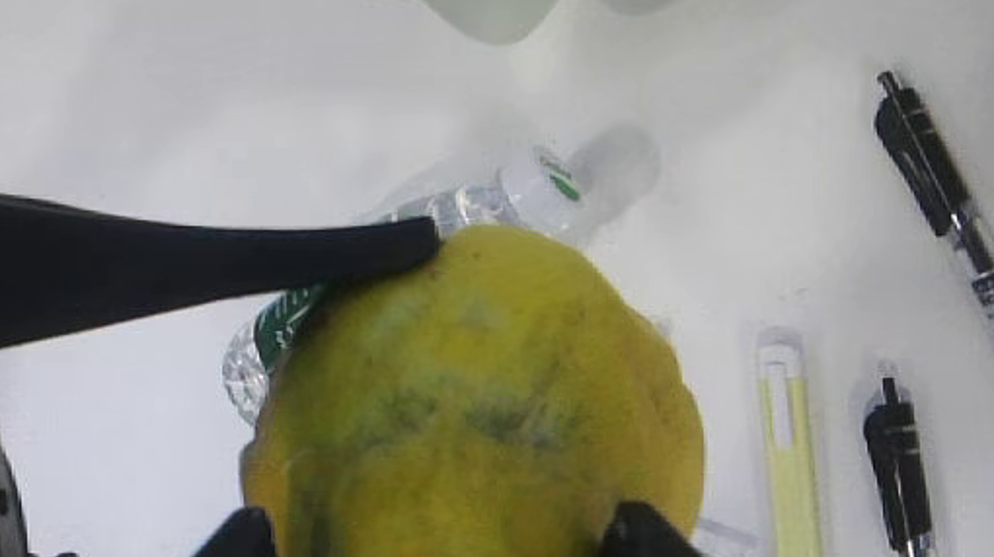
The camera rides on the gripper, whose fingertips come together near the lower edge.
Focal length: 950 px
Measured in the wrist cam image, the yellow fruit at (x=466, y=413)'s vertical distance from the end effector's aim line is 19 mm up.
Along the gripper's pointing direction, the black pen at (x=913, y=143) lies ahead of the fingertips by 211 mm.
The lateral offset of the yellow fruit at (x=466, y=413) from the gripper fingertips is 4 mm right.
